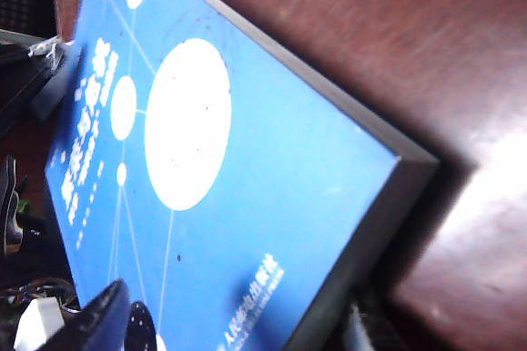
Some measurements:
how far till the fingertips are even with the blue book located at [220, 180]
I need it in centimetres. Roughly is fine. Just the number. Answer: 3
